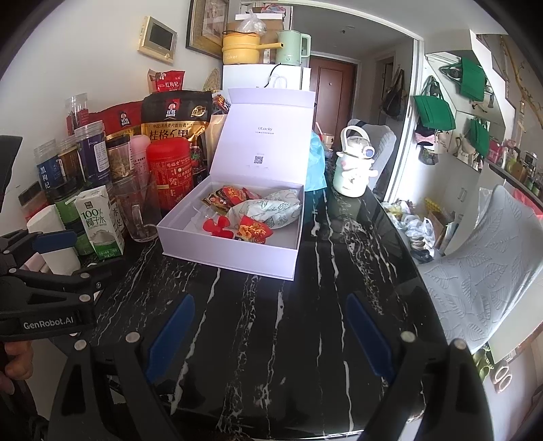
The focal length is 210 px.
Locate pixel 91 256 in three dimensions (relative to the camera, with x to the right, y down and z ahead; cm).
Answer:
(-35.2, 4.2, 30.1)

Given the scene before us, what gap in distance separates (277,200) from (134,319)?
0.303 meters

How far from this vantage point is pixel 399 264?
0.341 m

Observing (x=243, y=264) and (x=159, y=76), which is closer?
(x=243, y=264)

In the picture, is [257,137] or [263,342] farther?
[257,137]

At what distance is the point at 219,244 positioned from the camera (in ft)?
0.945

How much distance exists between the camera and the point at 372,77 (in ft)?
7.855

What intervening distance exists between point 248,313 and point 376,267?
234mm

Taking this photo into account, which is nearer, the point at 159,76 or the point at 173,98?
the point at 173,98

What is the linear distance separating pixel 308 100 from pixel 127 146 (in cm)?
42.9

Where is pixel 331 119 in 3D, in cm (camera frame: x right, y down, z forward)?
(122.3, -224.8, 350.1)

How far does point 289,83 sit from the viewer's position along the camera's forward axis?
94.7 centimetres

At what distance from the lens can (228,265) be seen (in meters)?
0.312

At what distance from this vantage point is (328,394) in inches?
6.74

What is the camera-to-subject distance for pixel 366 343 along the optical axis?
0.270ft

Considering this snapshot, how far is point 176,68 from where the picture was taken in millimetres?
603

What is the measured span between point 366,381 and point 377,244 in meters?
0.277

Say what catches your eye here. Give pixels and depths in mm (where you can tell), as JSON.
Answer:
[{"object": "chair", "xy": [482, 271]}, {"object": "white patterned pouch", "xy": [268, 209], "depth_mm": 356}, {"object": "white gift box", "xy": [231, 248], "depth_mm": 289}, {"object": "red propeller toy", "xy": [217, 227], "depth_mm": 347}, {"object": "white kettle", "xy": [353, 170], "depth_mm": 482}]
